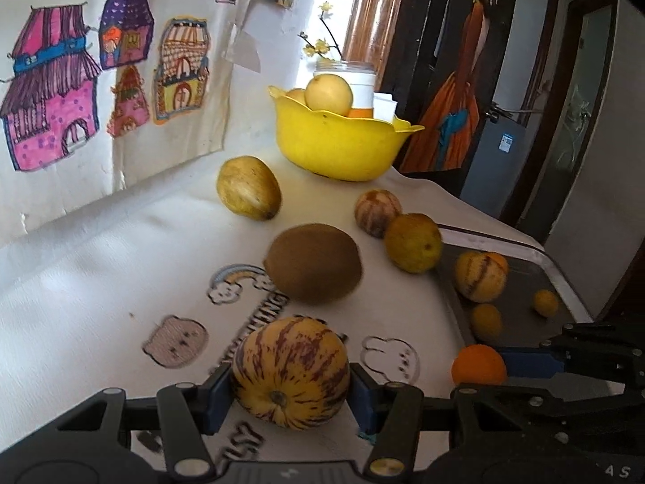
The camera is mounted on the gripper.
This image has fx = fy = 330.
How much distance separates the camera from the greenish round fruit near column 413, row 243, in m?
Estimated at 0.253 m.
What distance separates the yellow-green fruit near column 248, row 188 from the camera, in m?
Depth: 0.275 m.
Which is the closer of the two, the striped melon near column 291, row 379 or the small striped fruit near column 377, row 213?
The striped melon is nearer the lens.
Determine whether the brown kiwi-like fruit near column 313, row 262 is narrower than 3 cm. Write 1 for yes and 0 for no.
0
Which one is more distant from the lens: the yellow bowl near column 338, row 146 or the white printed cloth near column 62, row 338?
The yellow bowl, I'd say.
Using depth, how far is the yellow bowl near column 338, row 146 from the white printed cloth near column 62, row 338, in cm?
Roughly 34.2 cm in a straight line.
